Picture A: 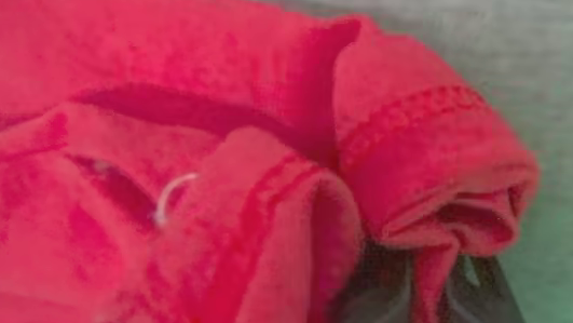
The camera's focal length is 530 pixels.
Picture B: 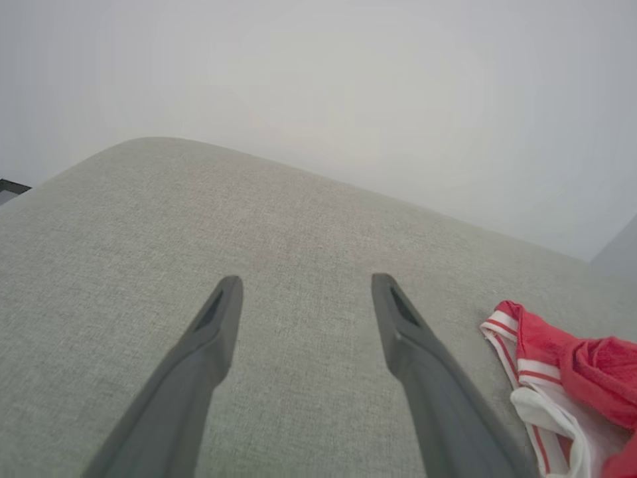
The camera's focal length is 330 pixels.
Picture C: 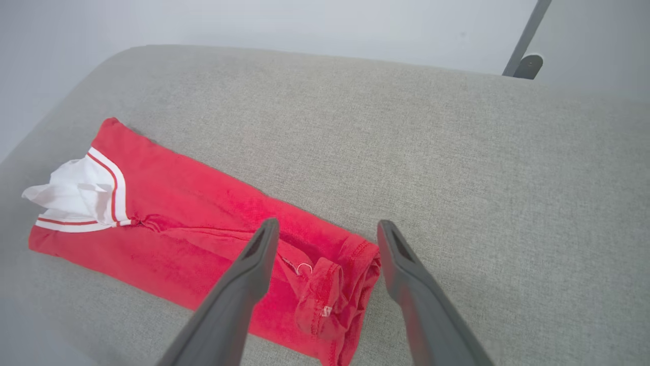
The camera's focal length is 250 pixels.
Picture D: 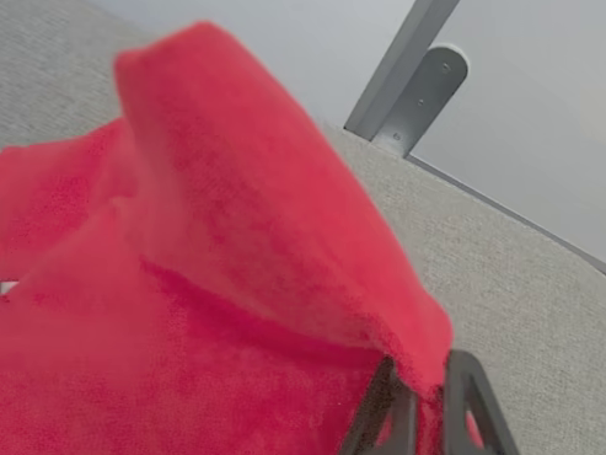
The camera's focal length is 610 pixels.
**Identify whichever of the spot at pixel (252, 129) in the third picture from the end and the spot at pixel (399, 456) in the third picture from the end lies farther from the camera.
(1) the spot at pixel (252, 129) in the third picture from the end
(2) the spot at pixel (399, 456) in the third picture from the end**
(1) the spot at pixel (252, 129) in the third picture from the end

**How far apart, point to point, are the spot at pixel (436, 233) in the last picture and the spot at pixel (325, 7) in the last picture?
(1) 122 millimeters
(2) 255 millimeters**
(2) 255 millimeters

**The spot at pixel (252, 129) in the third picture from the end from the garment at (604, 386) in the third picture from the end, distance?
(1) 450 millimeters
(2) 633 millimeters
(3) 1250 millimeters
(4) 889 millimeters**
(2) 633 millimeters

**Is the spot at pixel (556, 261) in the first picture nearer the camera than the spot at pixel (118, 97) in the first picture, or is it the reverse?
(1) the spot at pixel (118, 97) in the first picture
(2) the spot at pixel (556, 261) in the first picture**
(2) the spot at pixel (556, 261) in the first picture

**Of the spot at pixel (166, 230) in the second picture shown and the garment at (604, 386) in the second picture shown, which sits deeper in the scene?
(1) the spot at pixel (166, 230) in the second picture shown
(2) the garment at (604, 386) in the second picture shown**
(1) the spot at pixel (166, 230) in the second picture shown

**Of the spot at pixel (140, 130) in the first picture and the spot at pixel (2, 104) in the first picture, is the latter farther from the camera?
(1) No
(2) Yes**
(2) Yes

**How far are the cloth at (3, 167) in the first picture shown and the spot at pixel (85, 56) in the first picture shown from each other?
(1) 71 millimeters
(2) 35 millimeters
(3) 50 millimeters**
(2) 35 millimeters

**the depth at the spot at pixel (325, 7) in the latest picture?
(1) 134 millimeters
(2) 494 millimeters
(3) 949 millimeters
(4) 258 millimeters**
(2) 494 millimeters

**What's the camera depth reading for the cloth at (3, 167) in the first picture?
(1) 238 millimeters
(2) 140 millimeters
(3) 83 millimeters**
(2) 140 millimeters

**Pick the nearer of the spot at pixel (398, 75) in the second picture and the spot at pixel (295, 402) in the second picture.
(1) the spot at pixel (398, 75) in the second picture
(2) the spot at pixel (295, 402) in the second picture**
(2) the spot at pixel (295, 402) in the second picture

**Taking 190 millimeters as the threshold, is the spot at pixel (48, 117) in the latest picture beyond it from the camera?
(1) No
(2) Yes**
(2) Yes

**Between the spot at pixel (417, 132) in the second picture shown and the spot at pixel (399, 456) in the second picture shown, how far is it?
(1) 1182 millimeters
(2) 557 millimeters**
(2) 557 millimeters

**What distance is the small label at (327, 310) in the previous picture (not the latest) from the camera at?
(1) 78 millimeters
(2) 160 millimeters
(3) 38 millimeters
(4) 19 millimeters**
(2) 160 millimeters

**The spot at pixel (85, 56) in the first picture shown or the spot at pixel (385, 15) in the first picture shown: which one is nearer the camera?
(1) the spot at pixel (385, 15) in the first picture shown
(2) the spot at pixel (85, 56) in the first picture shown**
(1) the spot at pixel (385, 15) in the first picture shown

